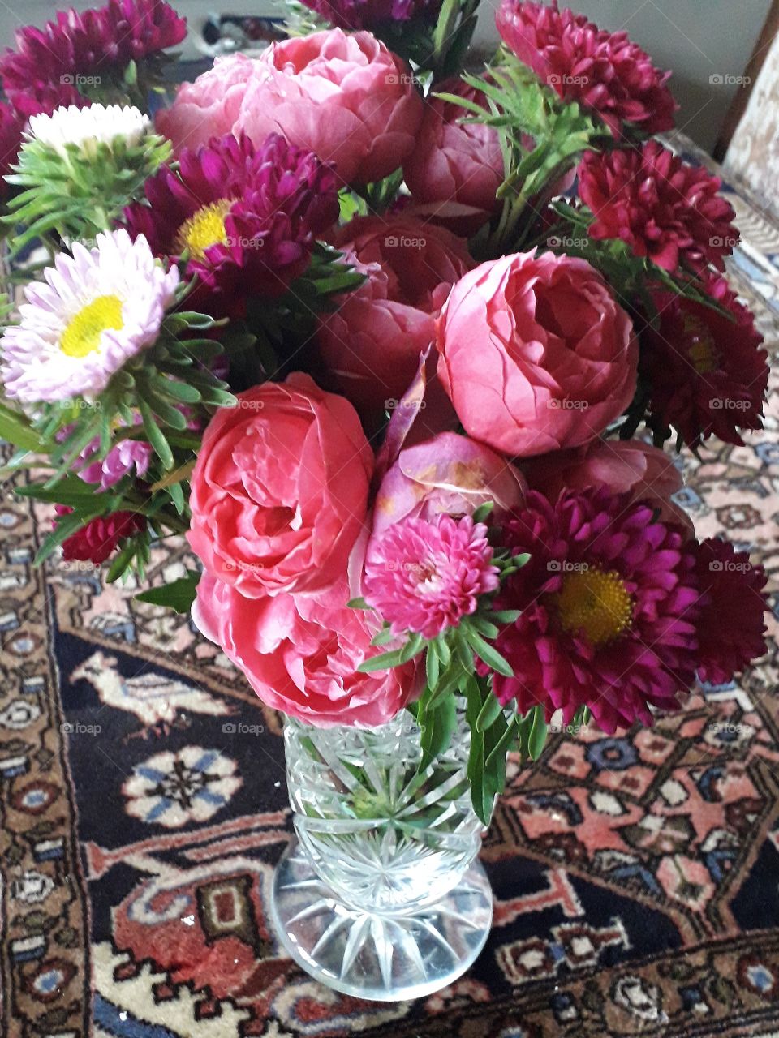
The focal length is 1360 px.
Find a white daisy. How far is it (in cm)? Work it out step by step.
Position in the image: (89, 126)
Opposite edges: (28, 130), (151, 122)
Size in pixels = sqrt((151 - 28)^2 + (130 - 122)^2) = 123 px
Physical size ≈ 4.3 cm
Depth = focal length * physical size / size in pixels = 1360 * 4.3 / 123 = 47.5 cm
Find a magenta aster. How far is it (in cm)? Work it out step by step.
Position in the image: (598, 610)
Opposite edges: (582, 491), (613, 730)
Size in pixels = sqrt((613 - 582)^2 + (730 - 491)^2) = 241 px
Physical size ≈ 7.8 cm
Depth = focal length * physical size / size in pixels = 1360 * 7.8 / 241 = 44.0 cm
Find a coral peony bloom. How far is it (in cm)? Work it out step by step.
Position in the image: (308, 102)
Opposite edges: (175, 97), (421, 106)
Size in pixels = sqrt((421 - 175)^2 + (106 - 97)^2) = 246 px
Physical size ≈ 9.0 cm
Depth = focal length * physical size / size in pixels = 1360 * 9.0 / 246 = 49.8 cm
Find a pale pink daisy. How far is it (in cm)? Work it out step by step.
Position in the image: (429, 573)
Opposite edges: (367, 602), (489, 546)
Size in pixels = sqrt((489 - 367)^2 + (602 - 546)^2) = 134 px
Physical size ≈ 4.4 cm
Depth = focal length * physical size / size in pixels = 1360 * 4.4 / 134 = 44.7 cm
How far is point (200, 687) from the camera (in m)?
0.88
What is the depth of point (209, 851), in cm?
78.7
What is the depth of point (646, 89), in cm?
48.0
